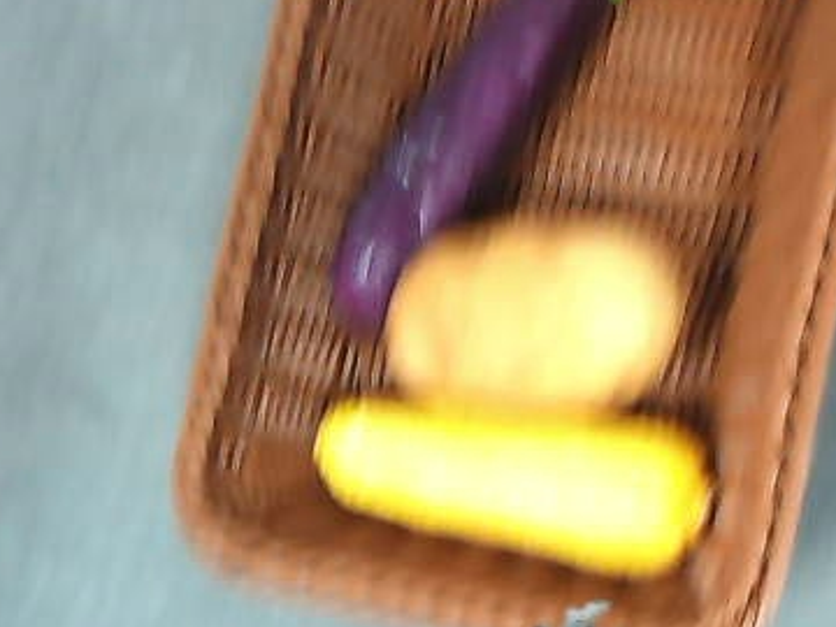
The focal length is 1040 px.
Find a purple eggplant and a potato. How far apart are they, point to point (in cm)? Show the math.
Purple eggplant: pixel (477, 112), depth ~ 33.9 cm
Potato: pixel (519, 312), depth ~ 30.9 cm
Offset in the image plane ~ 7.0 cm
Depth offset = 33.9 - 30.9 = 3.0 cm
Distance = sqrt(offset in the image plane**2 + depth offset**2) = sqrt(7.0**2 + 3.0**2) = 7.6 cm
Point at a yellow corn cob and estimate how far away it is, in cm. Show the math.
Position in the image: (595, 495)
Opposite edges: (321, 475), (708, 503)
Size in the image = sqrt((708 - 321)**2 + (503 - 475)**2) = 388 px
Real size ~ 12.7 cm
Distance from the camera = focal length * real size / size in the image = 1040 * 12.7 / 388 = 34.0 cm
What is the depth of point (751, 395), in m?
0.32
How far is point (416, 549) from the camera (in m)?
0.34
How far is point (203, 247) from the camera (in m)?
0.41
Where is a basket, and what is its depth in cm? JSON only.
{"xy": [714, 124], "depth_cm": 37.1}
